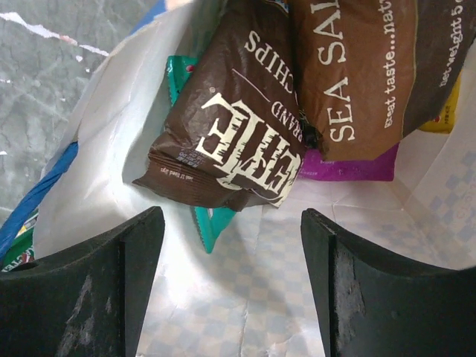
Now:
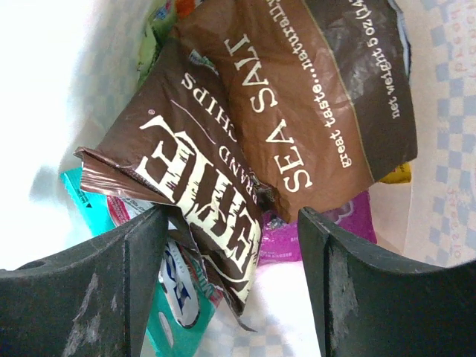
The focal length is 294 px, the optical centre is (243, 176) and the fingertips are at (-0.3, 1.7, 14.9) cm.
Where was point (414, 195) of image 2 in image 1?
[447, 147]
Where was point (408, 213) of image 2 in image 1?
[433, 160]
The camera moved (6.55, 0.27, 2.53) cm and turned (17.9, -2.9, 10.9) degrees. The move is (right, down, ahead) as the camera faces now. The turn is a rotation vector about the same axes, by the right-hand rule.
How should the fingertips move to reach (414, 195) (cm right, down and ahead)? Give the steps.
Same point in image 1: (447, 147)
Lens distortion: small
Without the rotation = (447, 147) rotated by (-17.9, 2.9, -10.9) degrees = (469, 199)
Disparity in x = 469 - 414 = 55 px
Pixels from centre = 469 - 243 = 226 px
Depth = (focal length × move right - pixels from centre × move ahead) / disparity = (294 × 6.55 - 226 × 2.53) / 55 = (1925.7 - 571.78) / 55 = 1353.92 / 55 = 24.6 cm
Right of the camera ≈ 14.5 cm
Down from the camera ≈ 1.7 cm
From the fingertips = (right, down, depth) - fingertips = (14.5, 1.7, 24.6) - (-0.3, 1.7, 14.9) = (14.8, 0.0, 9.7) cm
If I closed now, would that point be between the fingertips? no
